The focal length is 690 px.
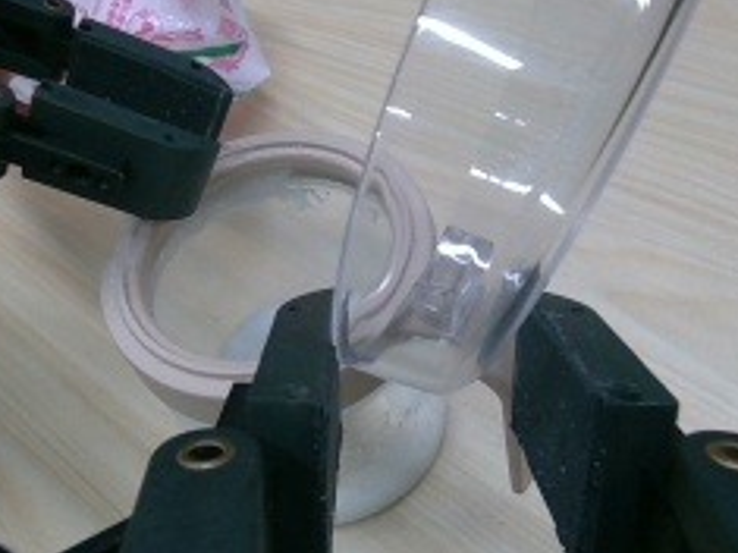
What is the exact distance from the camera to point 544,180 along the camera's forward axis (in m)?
0.08

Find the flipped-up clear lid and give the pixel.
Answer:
(522, 130)

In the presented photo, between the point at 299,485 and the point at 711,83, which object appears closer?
the point at 299,485

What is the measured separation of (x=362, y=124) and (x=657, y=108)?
0.432 feet

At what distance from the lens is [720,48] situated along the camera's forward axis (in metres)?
0.32

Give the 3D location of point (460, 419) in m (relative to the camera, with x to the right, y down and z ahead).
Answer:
(0.030, 0.048, 0.227)

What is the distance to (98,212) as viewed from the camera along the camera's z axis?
0.31 meters

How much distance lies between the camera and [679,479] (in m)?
0.07

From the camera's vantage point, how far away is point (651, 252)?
0.26 m

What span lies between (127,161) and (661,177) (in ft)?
0.70

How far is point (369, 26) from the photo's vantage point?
0.37 meters

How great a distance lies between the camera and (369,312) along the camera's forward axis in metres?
0.08

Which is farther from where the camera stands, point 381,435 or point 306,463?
point 381,435

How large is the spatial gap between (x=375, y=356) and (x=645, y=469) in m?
0.03

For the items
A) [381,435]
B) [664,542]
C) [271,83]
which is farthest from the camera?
[271,83]

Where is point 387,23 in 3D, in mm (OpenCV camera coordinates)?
(10, -134, 367)

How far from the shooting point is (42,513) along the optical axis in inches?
8.93

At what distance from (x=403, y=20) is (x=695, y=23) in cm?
14.5
